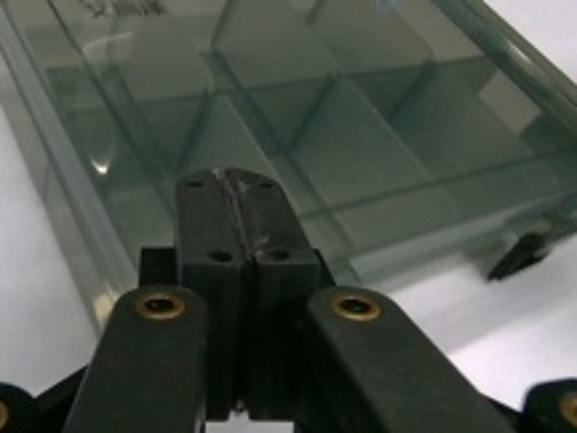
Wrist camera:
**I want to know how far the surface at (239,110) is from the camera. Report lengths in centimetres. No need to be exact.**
18

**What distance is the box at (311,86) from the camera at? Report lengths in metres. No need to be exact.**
0.19

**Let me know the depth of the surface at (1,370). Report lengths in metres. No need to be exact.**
0.14

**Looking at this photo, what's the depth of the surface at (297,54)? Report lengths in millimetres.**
206

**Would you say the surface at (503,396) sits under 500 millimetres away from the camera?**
Yes

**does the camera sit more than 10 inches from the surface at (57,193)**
No

